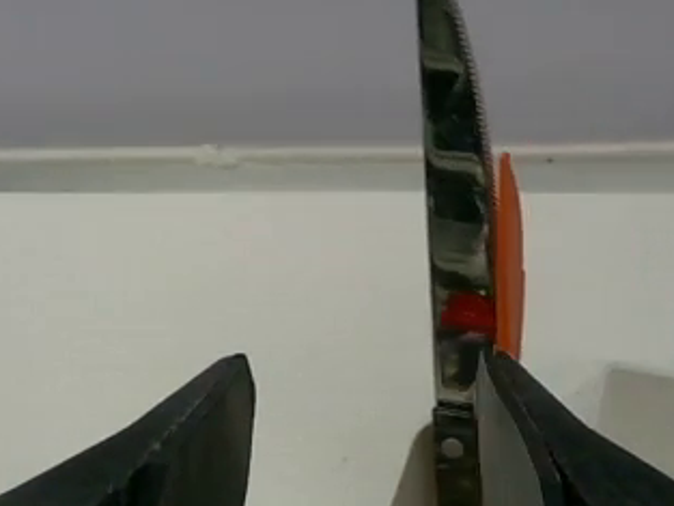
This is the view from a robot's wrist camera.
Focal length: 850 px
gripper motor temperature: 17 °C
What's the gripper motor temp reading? The gripper motor is reading 17 °C.
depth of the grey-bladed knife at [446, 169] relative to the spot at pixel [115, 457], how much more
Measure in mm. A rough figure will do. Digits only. 83
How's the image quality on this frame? It's a bit soft and low-res, but the main objects are still easy to make out.
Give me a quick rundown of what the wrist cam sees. A shiny metal blade with a serrated edge stands roughly upright in the image near the right gripper finger, with a flat orange object right beside it. Two dark gripper fingers come in from the bottom corners. The background is a white surface with a pale strip and a greyish area above it.
